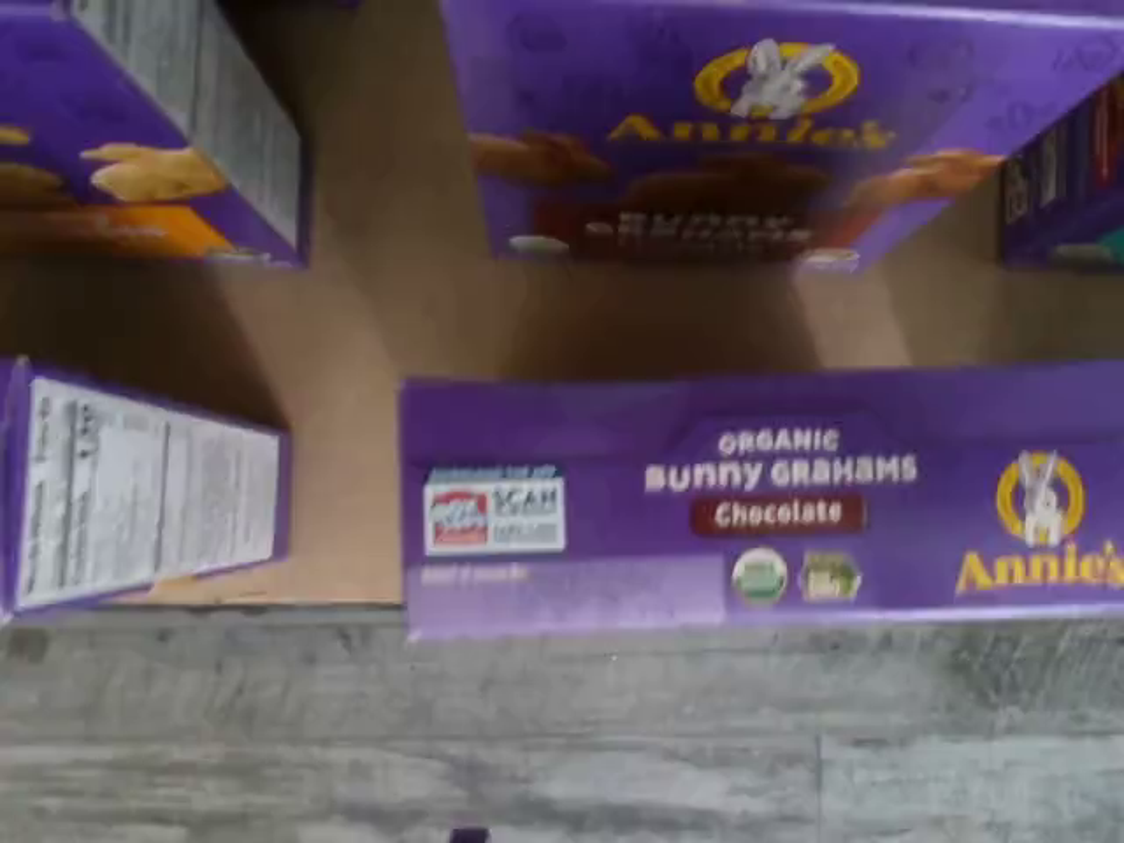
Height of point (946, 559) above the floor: 0.27 meters.
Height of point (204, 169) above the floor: 0.18 meters.
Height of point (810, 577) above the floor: 0.27 meters.
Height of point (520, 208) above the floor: 0.15 meters.
